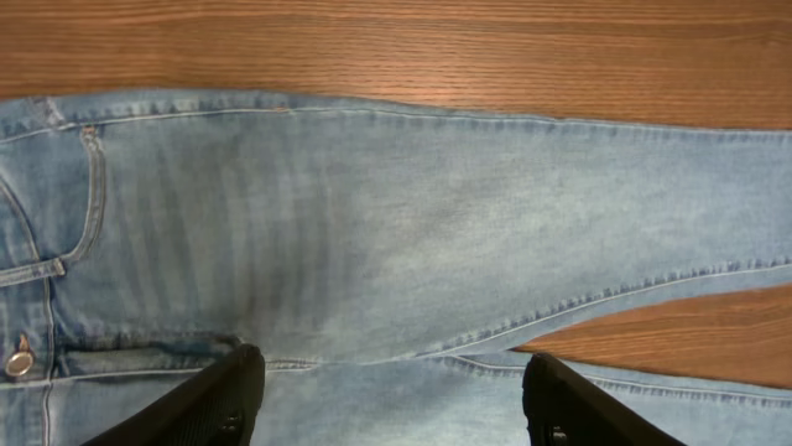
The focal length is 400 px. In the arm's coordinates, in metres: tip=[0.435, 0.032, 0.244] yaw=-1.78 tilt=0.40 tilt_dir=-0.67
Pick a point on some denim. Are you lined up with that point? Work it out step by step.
Denim: pixel (380, 237)
Spot straight below the gripper: (341, 233)
Error right in the image ≈ 0.034 m
Error up in the image ≈ -0.004 m
Image right, in the arm's axes = (cos(yaw), sin(yaw)) = (cos(-1.78), sin(-1.78)) = (-0.208, -0.978)
Image up, in the arm's axes = (-sin(yaw), cos(yaw)) = (0.978, -0.208)
Move = error right × image right + error up × image up = 0.034 × (-0.208, -0.978) + (-0.004) × (0.978, -0.208) = (-0.011, -0.032) m
Goal = tip + move = (0.435, 0.032) + (-0.011, -0.032) = (0.424, 0.000) m
Length of the move = √((-0.011)² + (-0.032)²) = 0.034 m
Lined up (within 0.02 m)? 0.034 ≥ 0.02, so no
